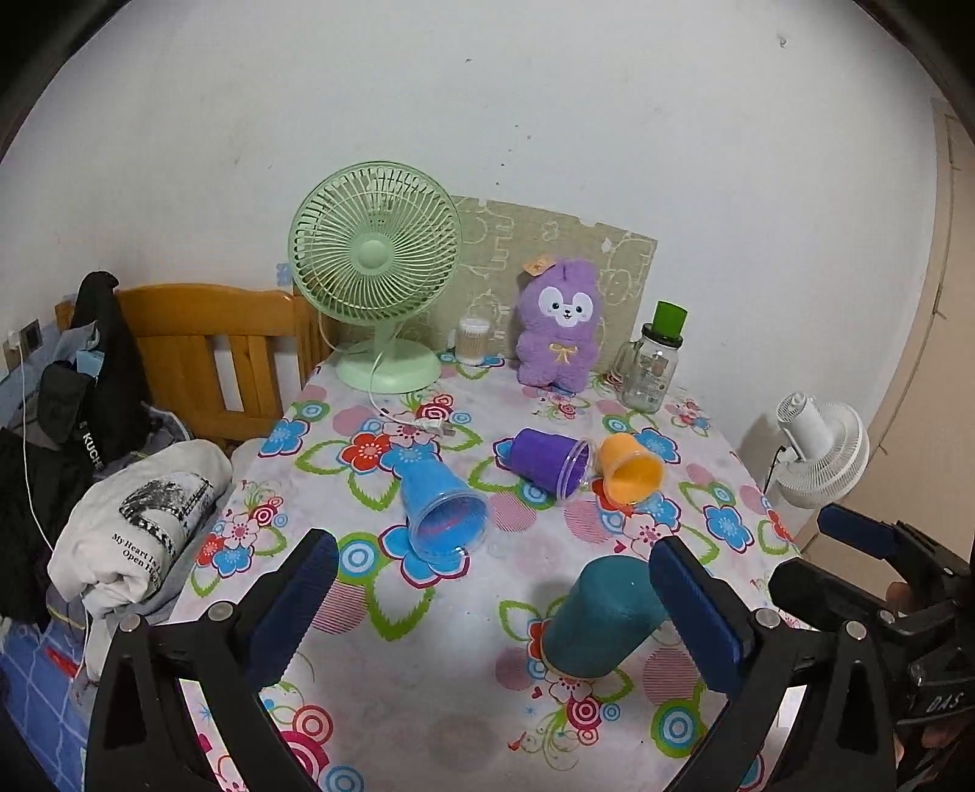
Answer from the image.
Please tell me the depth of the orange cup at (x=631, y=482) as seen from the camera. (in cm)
43.8
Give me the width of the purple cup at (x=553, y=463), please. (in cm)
5.8
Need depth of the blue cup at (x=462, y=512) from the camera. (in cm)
35.1
